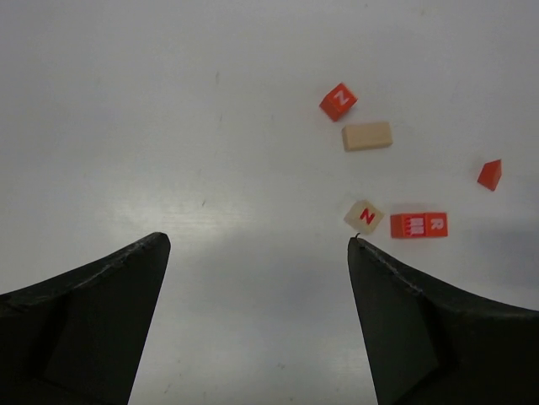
Compared with panning right, does panning the camera left carry more or less chance of the small red block located at (491, 173) blocking the middle of the view?
=> less
Hit the small red block located at (491, 173) sideways toward the nearest side edge of the frame. Which way is that, right or left?
=> right
To tow the tan cube located at (364, 217) toward the nearer side edge of the picture, do you pull it left?
=> no
If you crop this photo from the bottom edge upward, is the red lettered cube located at (335, 105) the last of the two to be cut away, compared with the small red block located at (491, 173)?
=> yes
